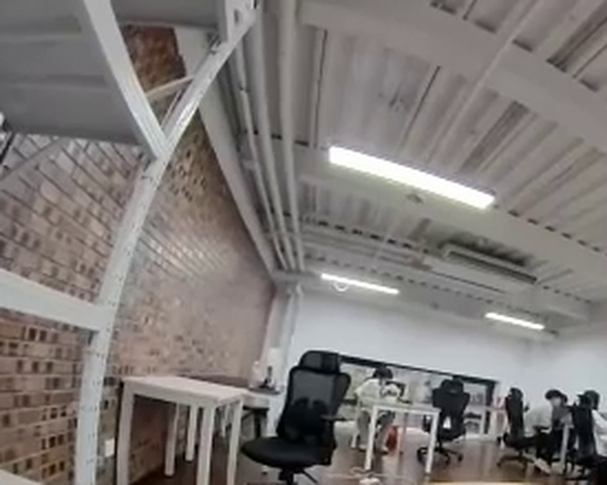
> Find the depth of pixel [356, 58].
About 2.108 m
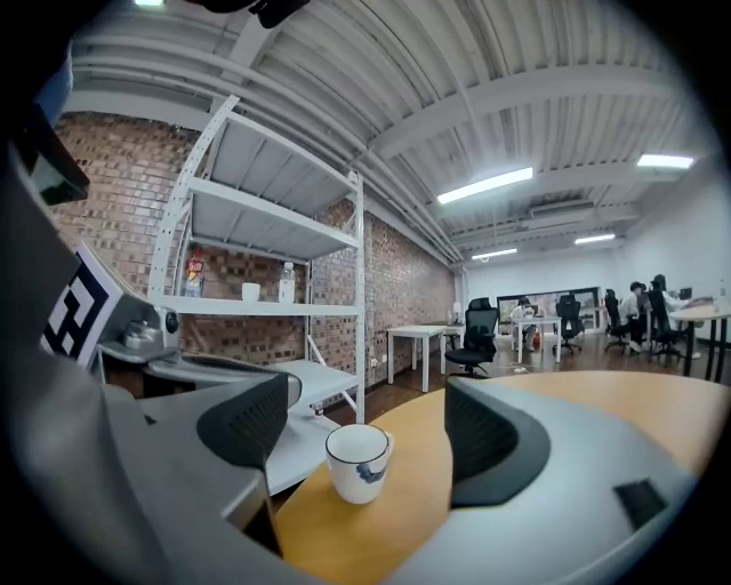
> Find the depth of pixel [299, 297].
About 1.324 m
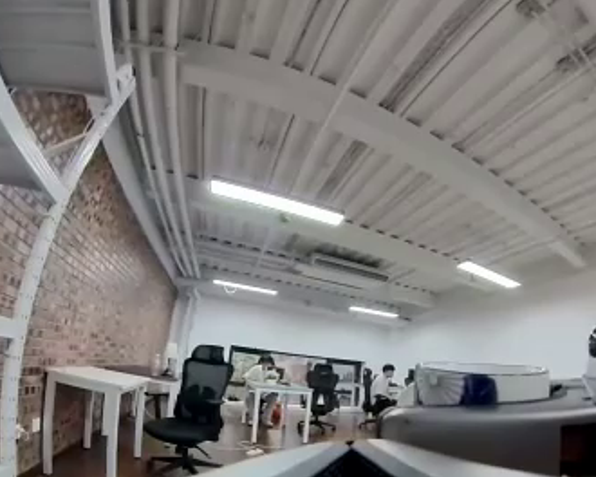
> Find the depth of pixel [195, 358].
About 2.122 m
